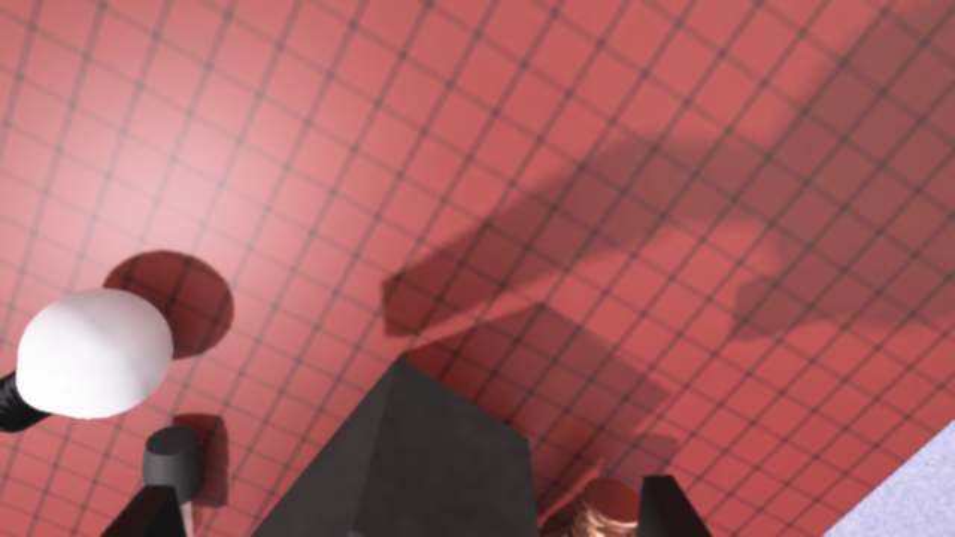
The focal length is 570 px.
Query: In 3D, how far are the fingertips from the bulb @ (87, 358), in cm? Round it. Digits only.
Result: 8
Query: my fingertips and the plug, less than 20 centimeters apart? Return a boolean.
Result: true
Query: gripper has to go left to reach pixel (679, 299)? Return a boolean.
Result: false
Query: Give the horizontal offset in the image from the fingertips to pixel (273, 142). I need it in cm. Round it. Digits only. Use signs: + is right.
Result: -3
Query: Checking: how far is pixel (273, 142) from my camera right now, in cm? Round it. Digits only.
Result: 13
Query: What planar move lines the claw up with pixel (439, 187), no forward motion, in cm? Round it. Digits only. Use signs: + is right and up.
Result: (0, 5)
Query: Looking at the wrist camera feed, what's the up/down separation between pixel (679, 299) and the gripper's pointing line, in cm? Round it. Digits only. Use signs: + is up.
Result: 2
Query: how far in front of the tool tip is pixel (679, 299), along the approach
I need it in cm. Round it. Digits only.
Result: 5
